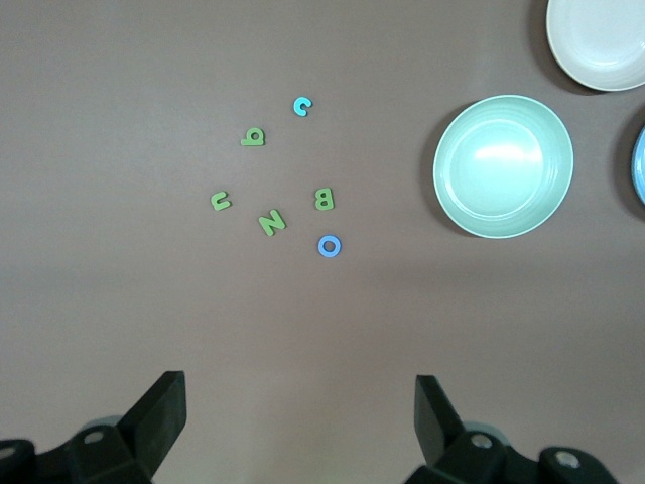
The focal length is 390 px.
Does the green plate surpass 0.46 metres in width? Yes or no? no
